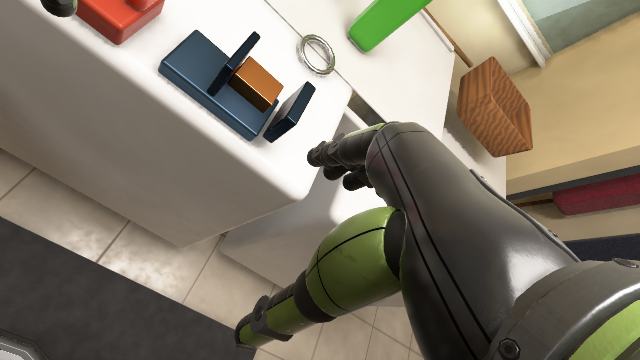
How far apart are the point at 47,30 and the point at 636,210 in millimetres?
2594

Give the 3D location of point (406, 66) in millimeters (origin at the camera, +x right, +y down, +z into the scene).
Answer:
(297, -389, 1071)

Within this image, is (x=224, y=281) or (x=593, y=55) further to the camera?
(x=593, y=55)

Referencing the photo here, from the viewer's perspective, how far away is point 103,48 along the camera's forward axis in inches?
19.83

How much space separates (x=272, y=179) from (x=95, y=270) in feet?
3.090

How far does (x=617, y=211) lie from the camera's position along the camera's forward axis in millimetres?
1832

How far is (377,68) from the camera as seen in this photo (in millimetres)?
955

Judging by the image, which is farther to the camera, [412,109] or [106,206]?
[106,206]

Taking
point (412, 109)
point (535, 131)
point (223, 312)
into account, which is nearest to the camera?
point (412, 109)

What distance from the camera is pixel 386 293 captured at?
102 millimetres

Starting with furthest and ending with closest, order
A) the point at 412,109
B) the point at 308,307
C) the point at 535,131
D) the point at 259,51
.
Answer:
the point at 535,131 > the point at 412,109 > the point at 259,51 > the point at 308,307

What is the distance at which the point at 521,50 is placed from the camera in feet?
6.693

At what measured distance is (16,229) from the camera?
3.427 ft

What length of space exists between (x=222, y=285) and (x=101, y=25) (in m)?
1.186

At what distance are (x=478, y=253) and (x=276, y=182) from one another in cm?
58.2

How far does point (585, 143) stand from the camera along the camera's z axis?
4.827 ft

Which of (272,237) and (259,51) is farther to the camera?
(272,237)

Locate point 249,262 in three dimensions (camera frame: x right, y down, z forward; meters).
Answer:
(-0.317, 0.371, 1.405)

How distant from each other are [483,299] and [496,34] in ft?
8.001

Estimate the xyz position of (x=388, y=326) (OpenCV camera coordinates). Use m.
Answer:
(0.430, 0.920, 1.962)

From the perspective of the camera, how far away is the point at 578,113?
5.234 ft

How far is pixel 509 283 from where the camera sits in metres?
0.067

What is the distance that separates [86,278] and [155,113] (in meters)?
0.893
